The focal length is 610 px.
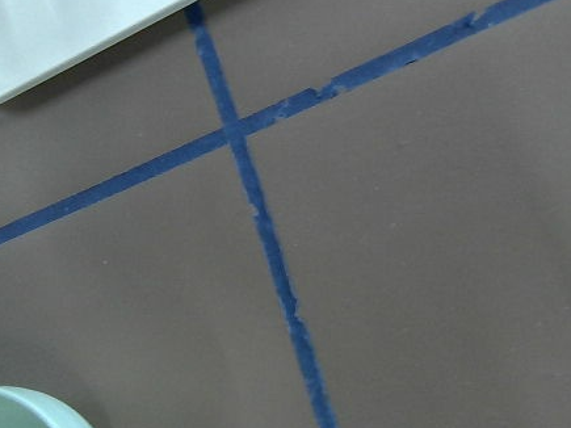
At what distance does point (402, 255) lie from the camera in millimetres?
301

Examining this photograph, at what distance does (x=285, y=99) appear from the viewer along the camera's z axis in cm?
32.5

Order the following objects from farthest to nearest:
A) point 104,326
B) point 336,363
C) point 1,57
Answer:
point 1,57, point 104,326, point 336,363

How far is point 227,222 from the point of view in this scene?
0.33 metres

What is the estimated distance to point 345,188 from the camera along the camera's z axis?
1.024ft

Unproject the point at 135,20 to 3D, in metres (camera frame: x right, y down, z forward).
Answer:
(-0.086, -0.111, 0.347)

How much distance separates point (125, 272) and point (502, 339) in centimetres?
20.4

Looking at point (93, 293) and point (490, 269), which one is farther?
point (93, 293)

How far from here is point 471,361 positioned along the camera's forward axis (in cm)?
28.9

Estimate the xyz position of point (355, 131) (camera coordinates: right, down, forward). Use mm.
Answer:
(36, -42, 313)

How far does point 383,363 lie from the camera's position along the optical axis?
0.986 feet

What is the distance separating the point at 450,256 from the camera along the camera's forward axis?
0.29 metres

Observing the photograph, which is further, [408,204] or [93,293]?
[93,293]

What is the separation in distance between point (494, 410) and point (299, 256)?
0.387 ft

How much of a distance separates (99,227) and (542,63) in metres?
0.25

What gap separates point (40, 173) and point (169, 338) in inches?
5.20

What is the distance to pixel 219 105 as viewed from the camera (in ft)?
1.10

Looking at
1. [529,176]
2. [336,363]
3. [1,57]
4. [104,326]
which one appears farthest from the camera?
[1,57]

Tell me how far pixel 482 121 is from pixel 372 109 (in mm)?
54

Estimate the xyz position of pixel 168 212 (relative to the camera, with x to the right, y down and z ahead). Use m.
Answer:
(-0.066, -0.001, 0.341)

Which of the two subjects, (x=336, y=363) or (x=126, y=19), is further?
(x=126, y=19)

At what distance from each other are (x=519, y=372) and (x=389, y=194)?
0.336ft

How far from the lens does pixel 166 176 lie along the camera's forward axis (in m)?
0.34
